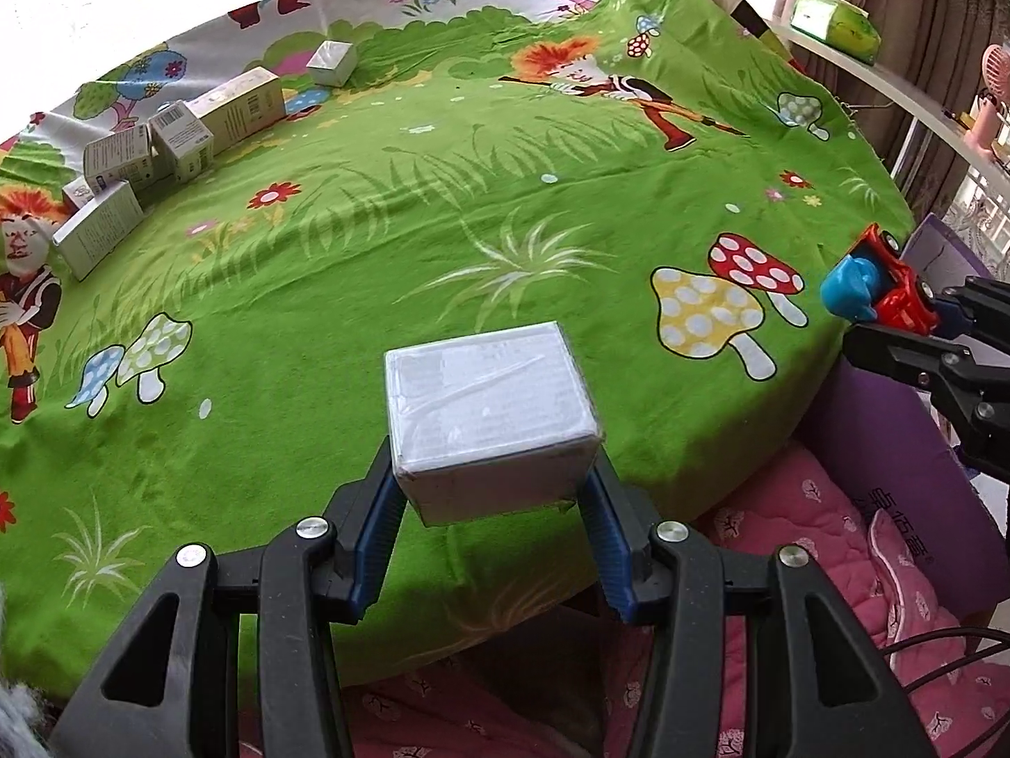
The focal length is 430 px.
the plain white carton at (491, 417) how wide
Approx. 4.3cm.
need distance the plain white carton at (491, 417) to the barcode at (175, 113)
Approx. 40.5cm.
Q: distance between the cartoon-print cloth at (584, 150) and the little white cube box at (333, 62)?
Approx. 29.5cm.
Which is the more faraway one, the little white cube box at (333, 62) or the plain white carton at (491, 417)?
The little white cube box.
